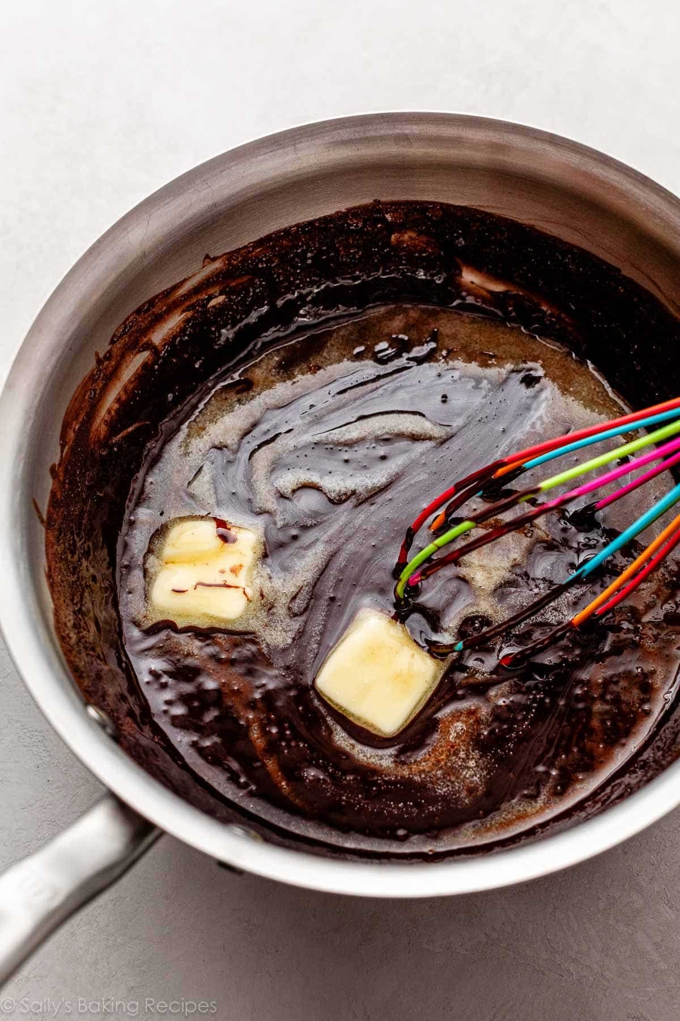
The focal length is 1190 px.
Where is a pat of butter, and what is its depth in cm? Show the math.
Location: (377, 674)
Endpoints: (353, 621), (403, 728)
Size in pixels = √((403 − 353)² + (728 − 621)²) = 118 px
Actual size ≈ 3.5 cm
Distance from the camera = focal length × actual size ÷ size in pixels = 1190 × 3.5 ÷ 118 = 35.3 cm
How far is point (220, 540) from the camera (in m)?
0.368
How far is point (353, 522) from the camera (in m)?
0.378
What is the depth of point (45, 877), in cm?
26.8
